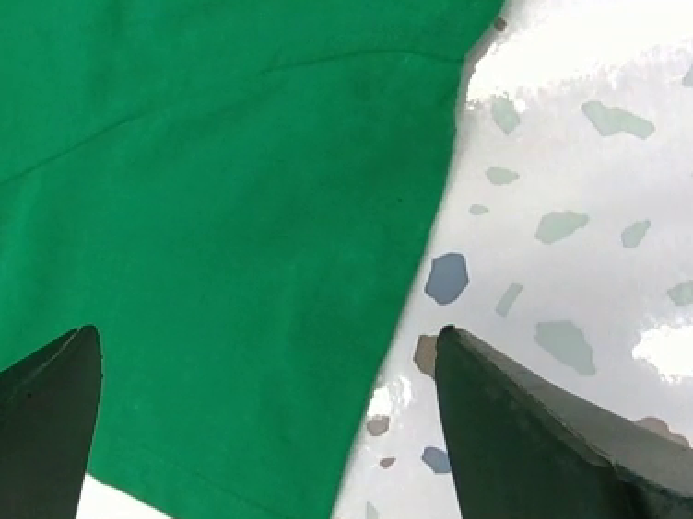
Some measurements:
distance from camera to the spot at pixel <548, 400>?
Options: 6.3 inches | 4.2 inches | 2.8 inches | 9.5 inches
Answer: 4.2 inches
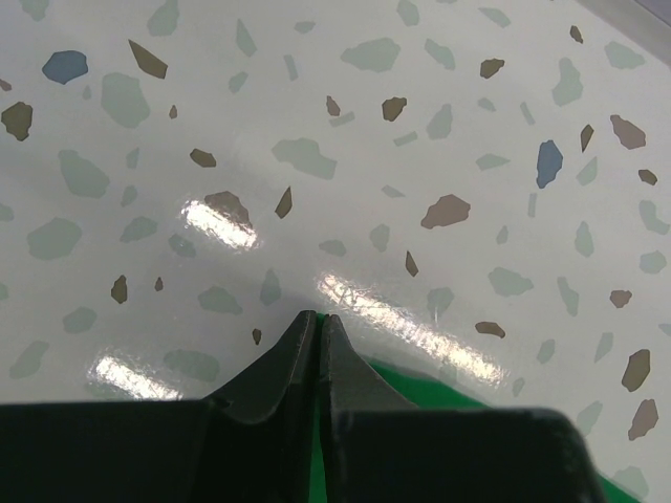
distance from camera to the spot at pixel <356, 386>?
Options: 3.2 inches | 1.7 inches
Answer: 3.2 inches
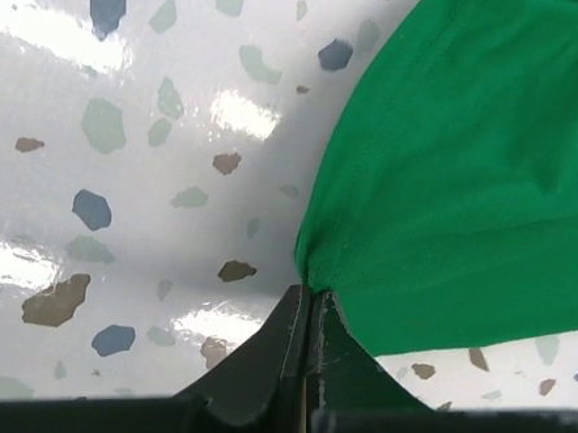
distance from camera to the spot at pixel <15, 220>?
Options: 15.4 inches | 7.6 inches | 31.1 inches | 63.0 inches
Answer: 7.6 inches
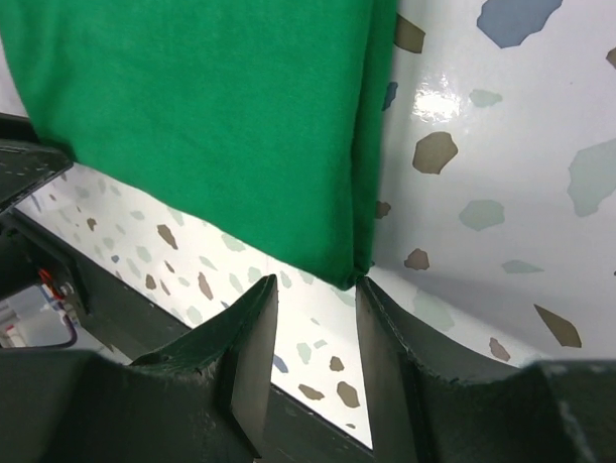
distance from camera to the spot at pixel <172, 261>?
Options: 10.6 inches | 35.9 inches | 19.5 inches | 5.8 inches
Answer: 10.6 inches
